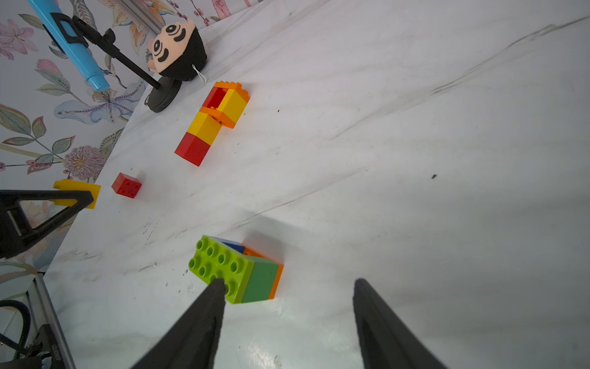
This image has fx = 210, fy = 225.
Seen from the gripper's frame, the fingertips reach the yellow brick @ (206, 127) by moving 13.6 centimeters to the left, 0.5 centimeters up and 27.0 centimeters forward.
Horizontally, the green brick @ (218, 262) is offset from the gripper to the left.
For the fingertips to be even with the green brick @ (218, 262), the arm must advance 6.2 centimeters.
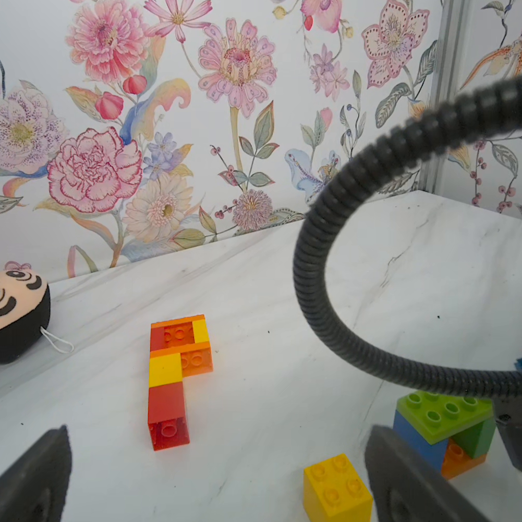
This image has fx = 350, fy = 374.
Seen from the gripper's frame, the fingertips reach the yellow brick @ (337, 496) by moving 7.4 centimeters to the right, 14.1 centimeters down and 6.9 centimeters forward.
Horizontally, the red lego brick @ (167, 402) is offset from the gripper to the left.
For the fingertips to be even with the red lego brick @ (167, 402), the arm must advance 15.6 centimeters.
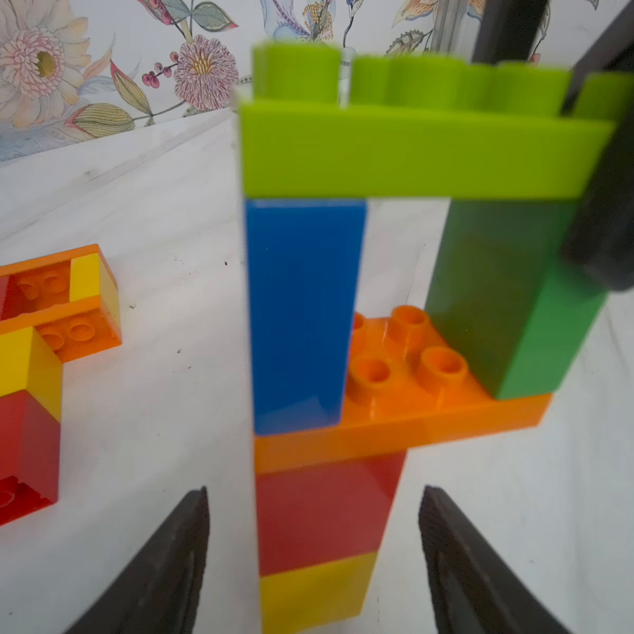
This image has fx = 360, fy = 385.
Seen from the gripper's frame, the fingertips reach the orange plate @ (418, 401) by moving 1.9 centimeters to the right, 4.4 centimeters up and 1.1 centimeters back.
